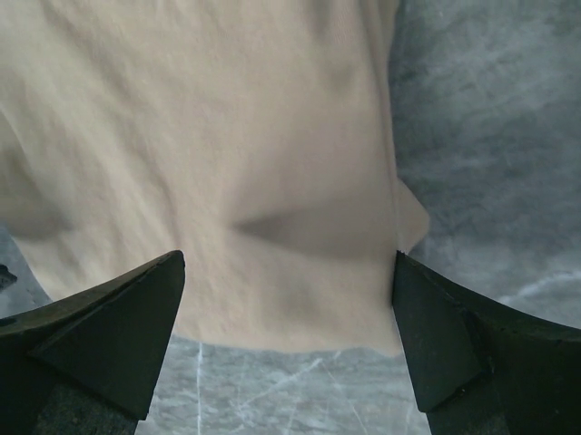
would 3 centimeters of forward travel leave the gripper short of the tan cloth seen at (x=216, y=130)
Yes
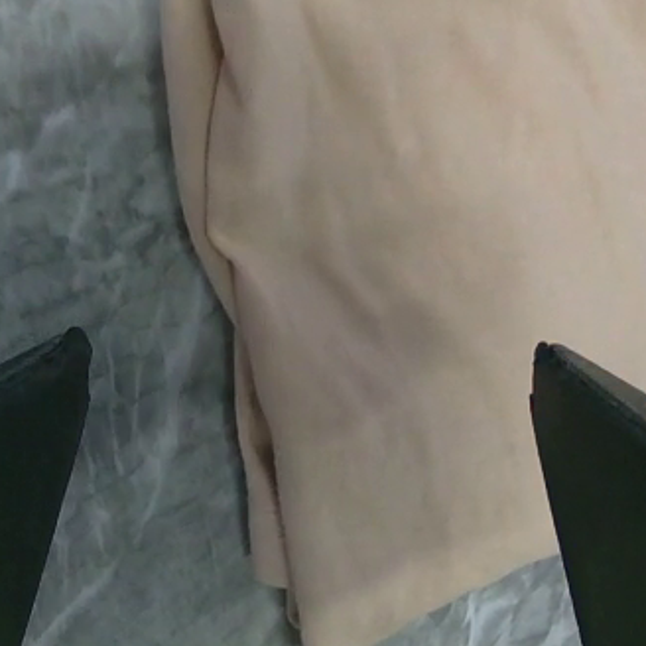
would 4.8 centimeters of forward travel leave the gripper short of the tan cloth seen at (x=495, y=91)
Yes
